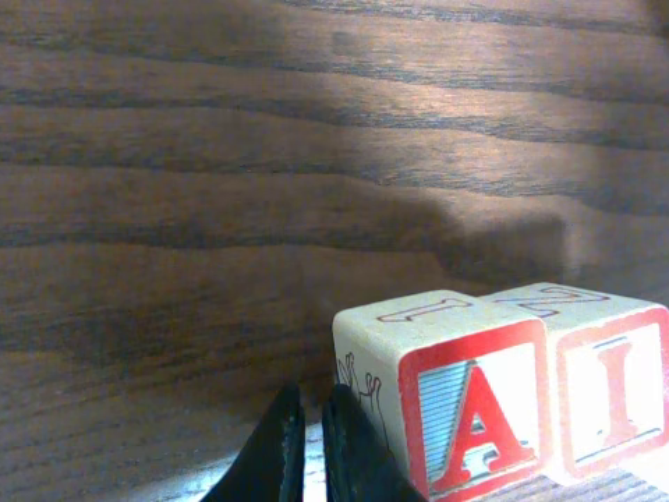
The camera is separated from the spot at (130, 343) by 3.3 in.
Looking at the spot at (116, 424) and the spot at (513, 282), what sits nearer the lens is the spot at (116, 424).
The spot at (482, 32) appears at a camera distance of 4.2 in.
